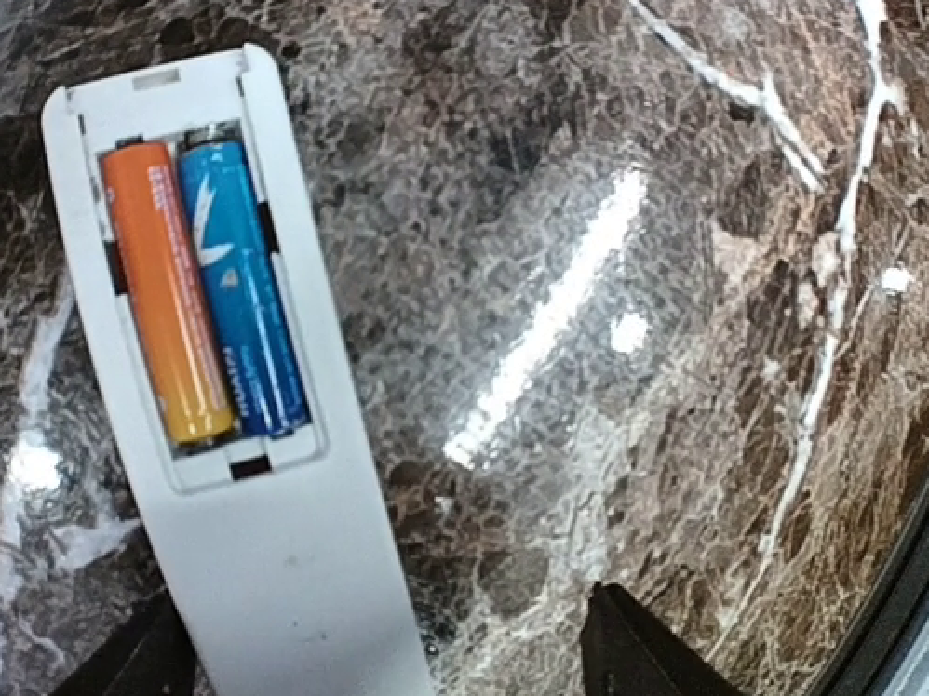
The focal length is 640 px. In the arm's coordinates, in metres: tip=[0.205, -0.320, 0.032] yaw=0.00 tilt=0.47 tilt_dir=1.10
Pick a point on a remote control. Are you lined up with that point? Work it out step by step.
Remote control: pixel (283, 583)
Spot straight below the gripper: (391, 625)
Error right in the picture ~ -0.017 m
Error up in the picture ~ 0.011 m
Picture right, in the arm's axes = (cos(yaw), sin(yaw)) = (cos(0.00), sin(0.00)) = (1.000, 0.000)
Picture up, in the arm's axes = (-sin(yaw), cos(yaw)) = (0.000, 1.000)
Move = error right * picture right + error up * picture up = -0.017 * (1.000, 0.000) + 0.011 * (0.000, 1.000) = (-0.017, 0.011) m
New position = tip + move = (0.205, -0.320) + (-0.017, 0.011) = (0.188, -0.309) m
Distance to move = sqrt((-0.017)**2 + 0.011**2) = 0.02025 m
Lined up (within 0.02 m)? 0.02025 >= 0.02, so no
